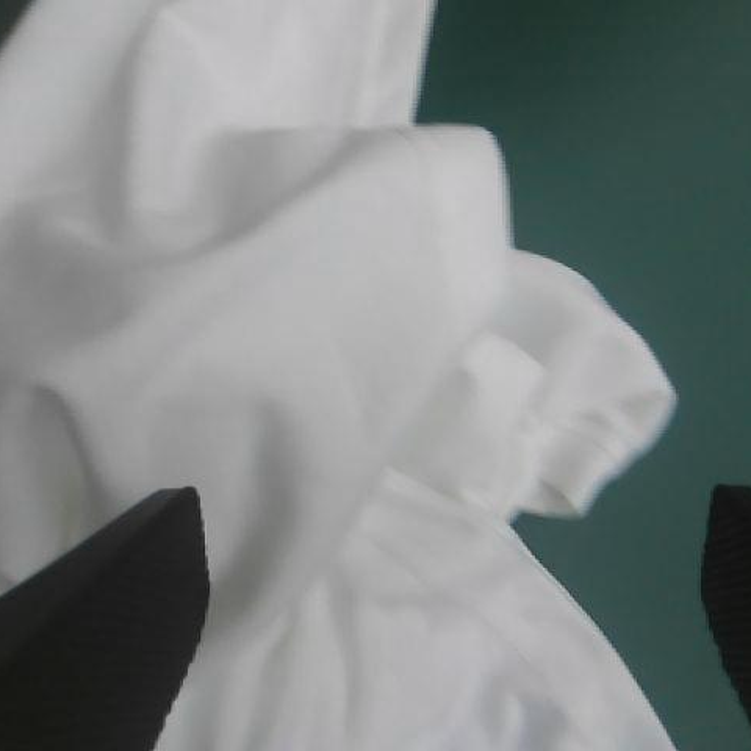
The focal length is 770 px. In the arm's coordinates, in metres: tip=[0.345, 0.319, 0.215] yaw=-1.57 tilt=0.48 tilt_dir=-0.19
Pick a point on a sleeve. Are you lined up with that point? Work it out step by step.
Sleeve: at (601, 421)
Going straight down, the gripper lands at: (403, 484)
Gap right in the picture ≈ 0.061 m
Gap up in the picture ≈ 0.021 m
Picture right, in the arm's axes = (cos(yaw), sin(yaw)) = (cos(-1.57), sin(-1.57)) = (0.001, -1.000)
Picture up, in the arm's axes = (-sin(yaw), cos(yaw)) = (1.000, 0.001)
Move = gap right × picture right + gap up × picture up = 0.061 × (0.001, -1.000) + 0.021 × (1.000, 0.001) = (0.021, -0.061) m
New position = tip + move = (0.345, 0.319) + (0.021, -0.061) = (0.366, 0.258) m
Length of the move = √(0.021² + (-0.061)²) = 0.065 m
Lined up (within 0.02 m)? 0.065 ≥ 0.02, so no
